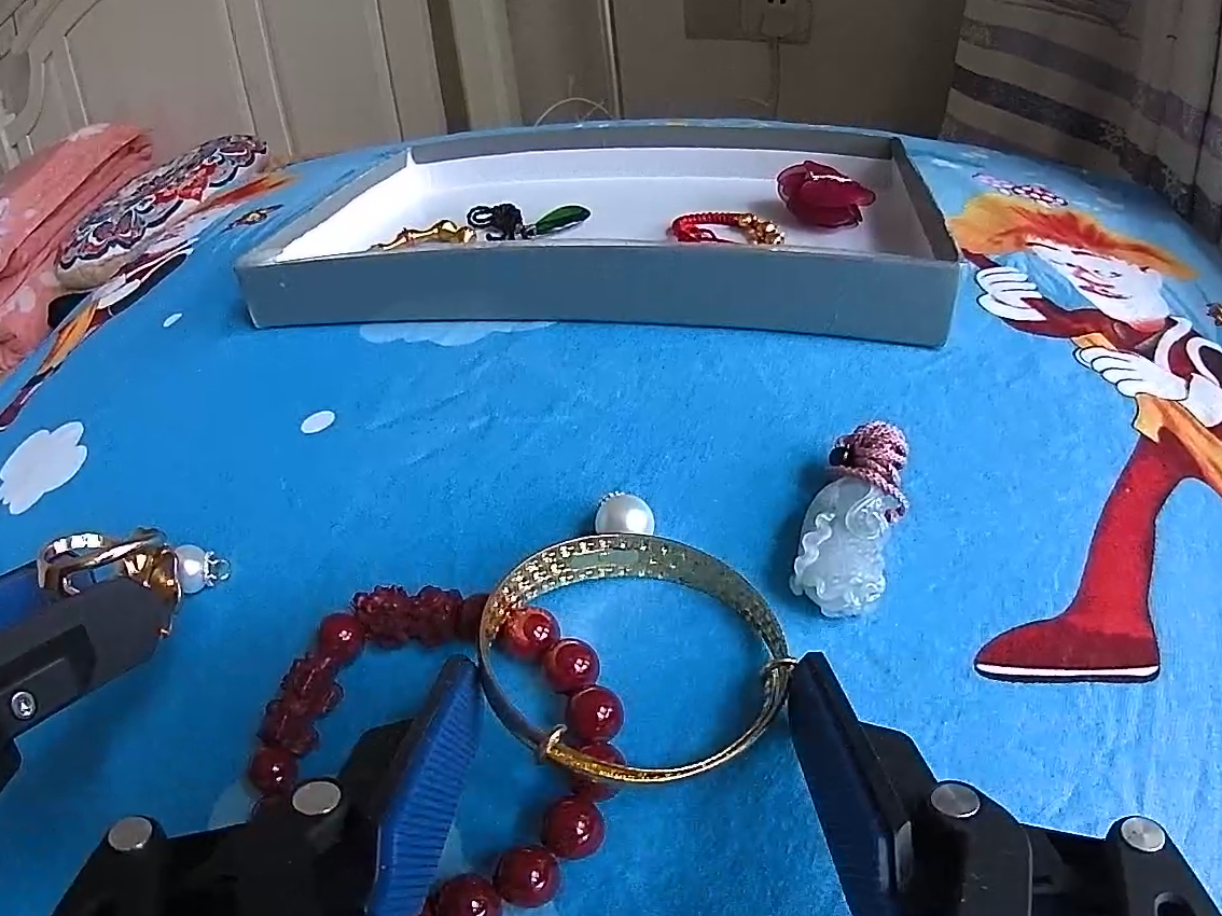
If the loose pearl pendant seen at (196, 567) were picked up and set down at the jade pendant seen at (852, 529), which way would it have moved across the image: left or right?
Right

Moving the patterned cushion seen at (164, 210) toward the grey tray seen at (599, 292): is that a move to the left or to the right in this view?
Right

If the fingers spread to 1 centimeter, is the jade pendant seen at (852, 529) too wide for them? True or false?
True

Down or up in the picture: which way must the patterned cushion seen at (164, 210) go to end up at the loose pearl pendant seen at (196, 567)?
Down

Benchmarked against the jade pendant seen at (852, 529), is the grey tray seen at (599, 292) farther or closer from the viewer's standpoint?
Farther

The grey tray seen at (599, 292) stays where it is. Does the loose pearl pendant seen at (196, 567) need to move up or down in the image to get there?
Up

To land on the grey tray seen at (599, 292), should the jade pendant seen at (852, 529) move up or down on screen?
Up

